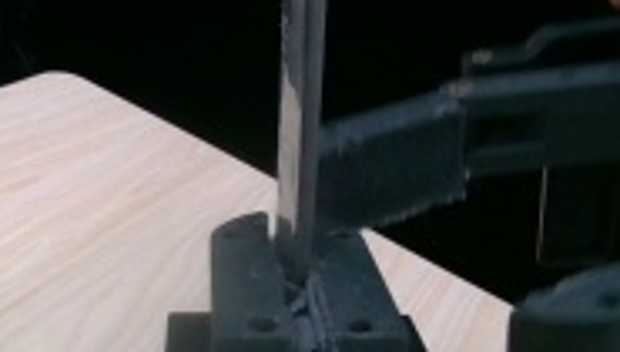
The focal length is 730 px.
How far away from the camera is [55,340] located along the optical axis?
374 mm

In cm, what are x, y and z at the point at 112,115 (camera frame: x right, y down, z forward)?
(-16.5, -5.0, 59.6)

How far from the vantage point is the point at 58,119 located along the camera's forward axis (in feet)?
1.847

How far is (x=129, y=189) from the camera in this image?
1.685 ft

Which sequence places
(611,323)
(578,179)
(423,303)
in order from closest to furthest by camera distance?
1. (611,323)
2. (578,179)
3. (423,303)

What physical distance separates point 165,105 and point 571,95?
1.205m

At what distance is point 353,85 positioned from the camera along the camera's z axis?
109.6 cm

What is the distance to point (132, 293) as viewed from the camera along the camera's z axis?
42.3 centimetres

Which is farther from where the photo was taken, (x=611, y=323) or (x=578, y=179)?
(x=578, y=179)

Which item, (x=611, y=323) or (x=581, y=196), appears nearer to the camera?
(x=611, y=323)

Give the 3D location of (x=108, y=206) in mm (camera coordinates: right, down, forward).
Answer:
(-139, 21, 488)

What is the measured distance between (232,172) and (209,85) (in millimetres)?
716

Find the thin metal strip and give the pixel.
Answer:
(303, 28)

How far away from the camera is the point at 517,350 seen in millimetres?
97

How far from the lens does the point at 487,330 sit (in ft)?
1.663

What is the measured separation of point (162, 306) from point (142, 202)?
0.351 feet

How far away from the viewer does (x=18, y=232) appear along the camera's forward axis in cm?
43.7
